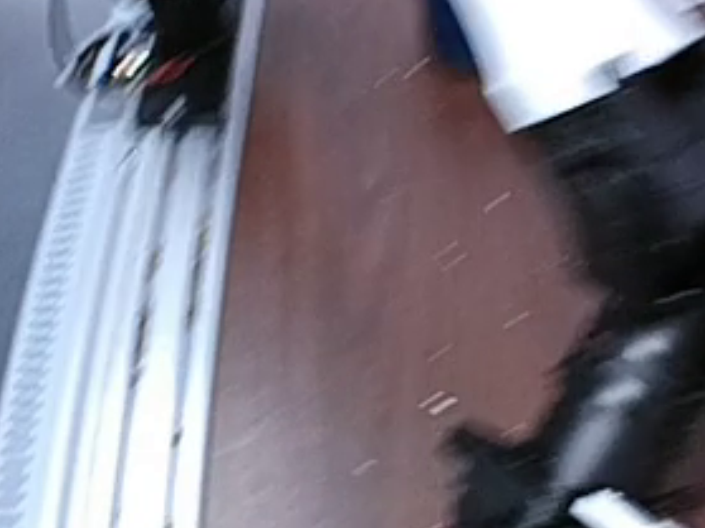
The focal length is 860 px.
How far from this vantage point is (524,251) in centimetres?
48.1

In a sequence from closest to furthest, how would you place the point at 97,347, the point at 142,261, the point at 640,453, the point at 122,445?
1. the point at 640,453
2. the point at 122,445
3. the point at 97,347
4. the point at 142,261

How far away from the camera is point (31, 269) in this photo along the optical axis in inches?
20.44

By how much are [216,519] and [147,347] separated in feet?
0.37

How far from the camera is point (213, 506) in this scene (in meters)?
0.41

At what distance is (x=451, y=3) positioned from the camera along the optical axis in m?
0.56

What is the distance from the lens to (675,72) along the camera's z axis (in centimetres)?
24.3

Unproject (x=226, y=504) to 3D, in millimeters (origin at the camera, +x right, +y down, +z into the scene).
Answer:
(-63, 117, 409)

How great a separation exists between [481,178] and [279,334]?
15.8 cm

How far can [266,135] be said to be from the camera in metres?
0.57

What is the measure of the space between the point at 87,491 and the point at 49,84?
1.151 feet

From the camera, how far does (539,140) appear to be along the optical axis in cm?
27.8

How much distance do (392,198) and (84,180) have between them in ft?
0.69

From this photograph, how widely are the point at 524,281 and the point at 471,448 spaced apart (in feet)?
0.56

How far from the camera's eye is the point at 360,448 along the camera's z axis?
41.8cm

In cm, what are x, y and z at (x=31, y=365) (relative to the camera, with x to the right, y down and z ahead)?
(-18.7, 5.6, 47.4)

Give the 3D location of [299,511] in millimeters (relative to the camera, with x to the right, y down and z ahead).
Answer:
(-26, 119, 402)

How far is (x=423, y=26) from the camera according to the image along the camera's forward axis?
61.6 cm

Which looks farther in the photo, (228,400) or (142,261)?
(142,261)

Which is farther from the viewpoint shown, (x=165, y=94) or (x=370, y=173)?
(x=165, y=94)

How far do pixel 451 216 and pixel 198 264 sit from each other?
0.15m

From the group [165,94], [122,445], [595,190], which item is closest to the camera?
[595,190]
